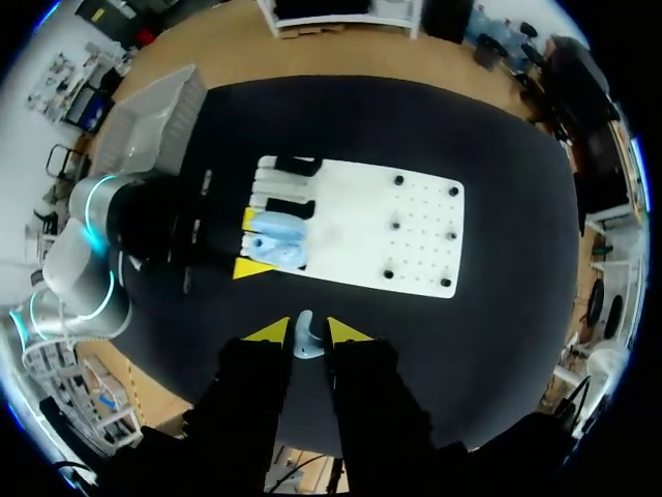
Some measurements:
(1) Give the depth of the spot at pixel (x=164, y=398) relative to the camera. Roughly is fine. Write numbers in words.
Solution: Sixty-five centimetres
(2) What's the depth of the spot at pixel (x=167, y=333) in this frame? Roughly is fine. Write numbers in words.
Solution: Thirty-two centimetres
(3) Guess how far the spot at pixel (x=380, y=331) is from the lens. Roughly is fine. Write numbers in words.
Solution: Twenty-six centimetres
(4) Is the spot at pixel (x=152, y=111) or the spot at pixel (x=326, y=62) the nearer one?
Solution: The spot at pixel (x=152, y=111)
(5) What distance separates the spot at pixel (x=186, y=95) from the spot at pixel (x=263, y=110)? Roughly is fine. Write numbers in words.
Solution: Seventeen centimetres
